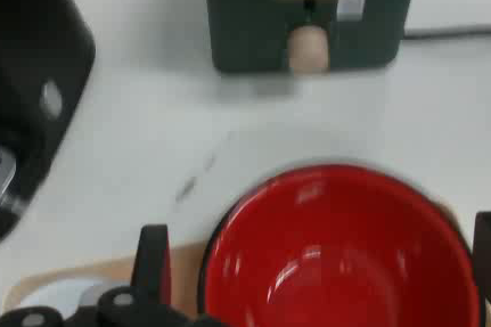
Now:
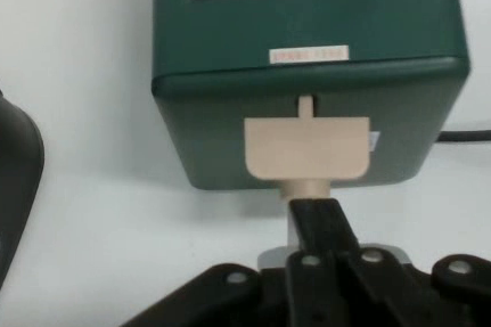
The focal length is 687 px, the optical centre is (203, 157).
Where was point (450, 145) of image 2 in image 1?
[418, 42]
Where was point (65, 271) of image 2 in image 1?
[110, 138]
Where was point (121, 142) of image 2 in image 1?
[155, 45]
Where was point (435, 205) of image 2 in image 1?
[410, 82]
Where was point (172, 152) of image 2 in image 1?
[198, 50]
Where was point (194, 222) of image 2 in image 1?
[216, 100]
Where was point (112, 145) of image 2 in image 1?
[148, 47]
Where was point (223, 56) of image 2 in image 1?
out of view
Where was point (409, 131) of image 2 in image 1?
out of view
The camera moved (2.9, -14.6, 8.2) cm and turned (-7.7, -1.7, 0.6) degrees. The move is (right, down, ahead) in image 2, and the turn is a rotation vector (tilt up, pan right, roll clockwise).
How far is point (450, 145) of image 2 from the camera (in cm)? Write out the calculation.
Match in image 1: (418, 42)
Lens distortion: small
With the camera's turn undone = (418, 42) rotated by (7.7, 1.7, -0.6) degrees = (446, -60)
Shift in y = -60 - 145 = -205 px
Pixels from centre = -60 - 157 = -217 px
Depth = (focal length * move down - pixels from centre * move ahead) / shift = (687 * (-14.6) - (-217) * 8.2) / (-205) = (-10030.2 - (-1779.4)) / (-205) = -8250.8 / (-205) = 40.2 cm
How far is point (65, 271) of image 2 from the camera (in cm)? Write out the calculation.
Match in image 1: (110, 138)
Lens distortion: small
With the camera's turn undone = (110, 138) rotated by (7.7, 1.7, -0.6) degrees = (129, 46)
Shift in y = 46 - 271 = -225 px
Pixels from centre = 46 - 157 = -111 px
Depth = (focal length * move down - pixels from centre * move ahead) / shift = (687 * (-14.6) - (-111) * 8.2) / (-225) = (-10030.2 - (-910.2)) / (-225) = -9120 / (-225) = 40.5 cm
